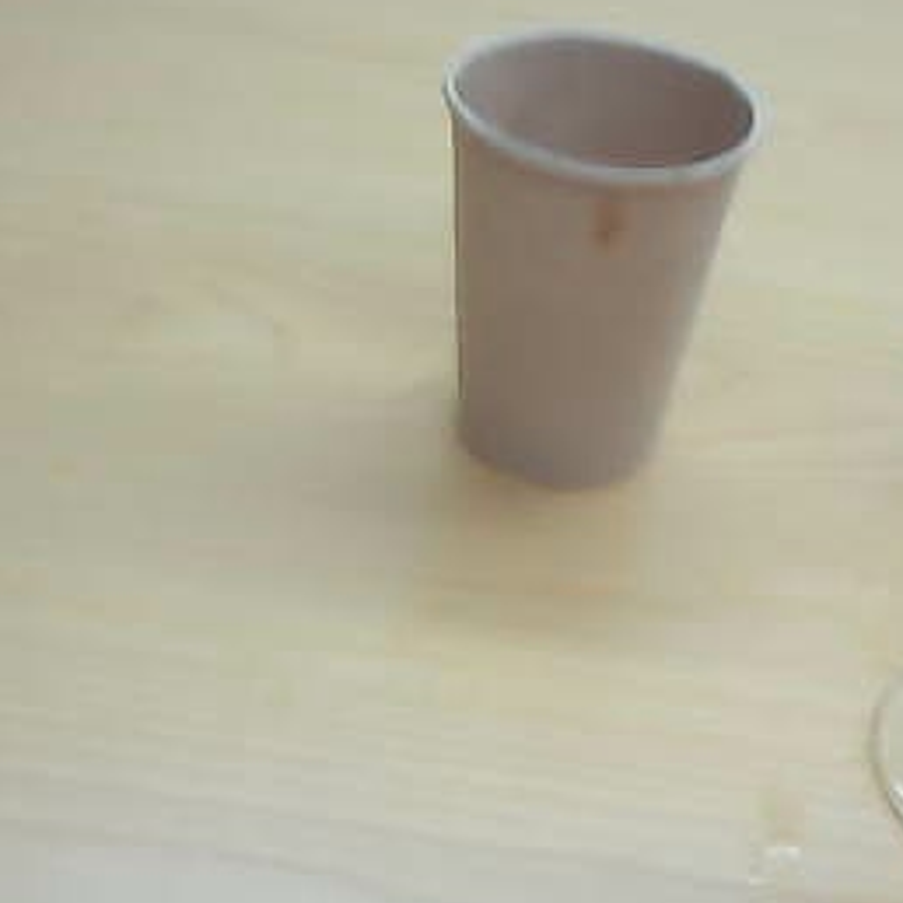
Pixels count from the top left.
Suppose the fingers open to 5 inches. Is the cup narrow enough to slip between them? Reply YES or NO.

YES

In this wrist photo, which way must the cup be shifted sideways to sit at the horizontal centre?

left

